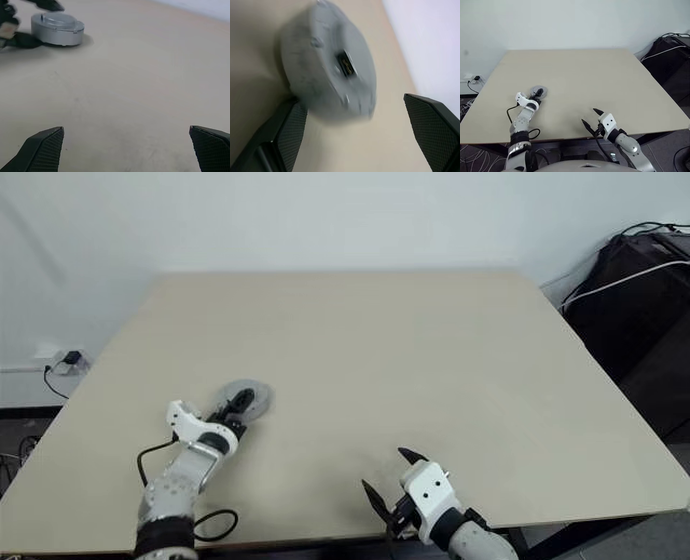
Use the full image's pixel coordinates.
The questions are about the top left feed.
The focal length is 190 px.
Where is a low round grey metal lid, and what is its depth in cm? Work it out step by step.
Location: (58, 28)
Endpoints: (31, 25), (83, 31)
Size in the image = sqrt((83 - 31)^2 + (31 - 25)^2) = 52 px
True size: about 8.5 cm
Depth = focal length * true size / size in the image = 190 * 8.5 / 52 = 31.1 cm
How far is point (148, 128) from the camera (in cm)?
19.4
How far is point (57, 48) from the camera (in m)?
0.314
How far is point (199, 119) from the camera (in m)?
0.210
